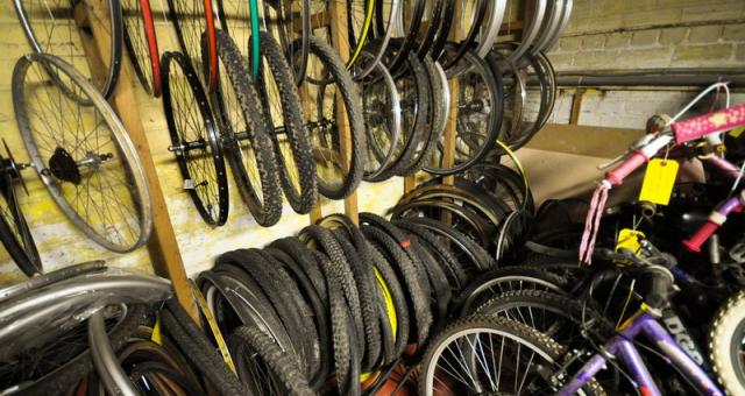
Input: size check: the bicycle wheel @ (82, 154) or the knobby tread tire @ (254, 135), which wins?
Output: The bicycle wheel.
Input: Let's figure out how wide the paper tag @ (659, 182) is.
Output: 7.8 cm.
Input: What's farther from the viewpoint: the paper tag @ (659, 182) or the bicycle wheel @ (82, 154)?
Output: The bicycle wheel.
Input: Please report the distance between the lens and the silver bicycle rim @ (114, 138).
Output: 87.6 cm.
Input: Quick one: the silver bicycle rim @ (114, 138) or the paper tag @ (659, 182), which is bigger?
Output: The silver bicycle rim.
Input: How far back from the lens is the knobby tread tire @ (254, 135)?
Output: 99.1 cm.
Input: Using depth, how far is the bicycle wheel @ (82, 154) from the knobby tread tire @ (254, 135)?
Output: 72.3 cm.
